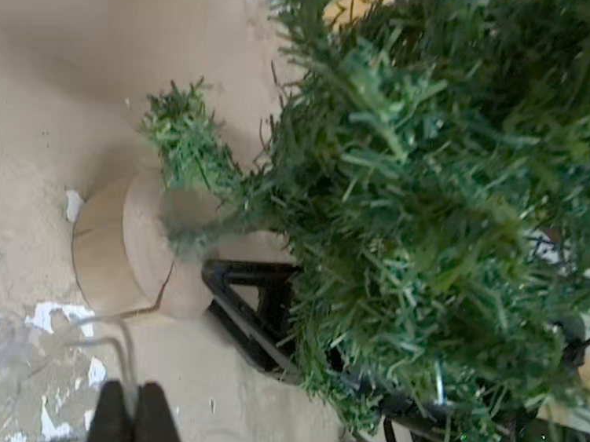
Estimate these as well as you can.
Can you tell how far point column 566, row 147 is from the camera? Answer in millimetres.
=> 210 millimetres
For my depth test, please say which of point column 533, row 7 and point column 316, row 212 is the farther object.
=> point column 316, row 212
farther from camera: point column 214, row 11 or point column 28, row 256?
=> point column 214, row 11
Depth difference? point column 207, row 24 vs. point column 482, row 31. Answer in millimetres.
=> 347 millimetres
How far is point column 316, row 212 located from point column 214, row 11? Answer in millimetres.
=> 393 millimetres
Distance between point column 566, row 147 and point column 482, row 31 please
Answer in millimetres.
=> 46 millimetres
